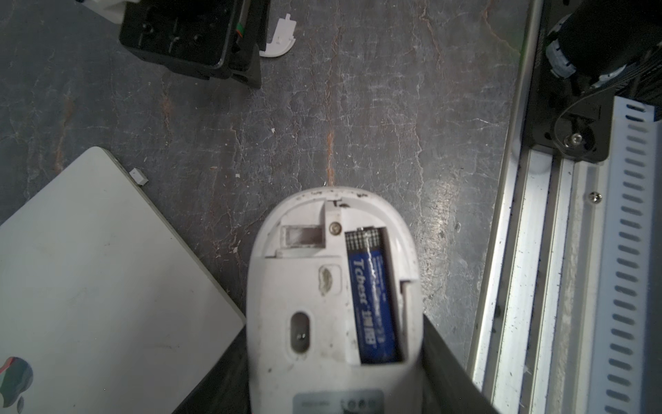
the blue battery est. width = 1.1 centimeters
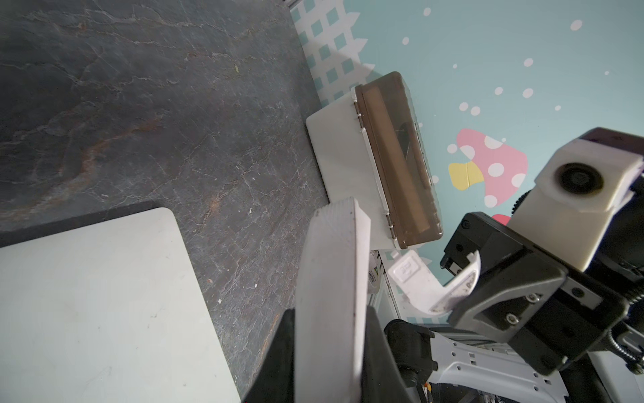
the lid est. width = 9.2 centimeters
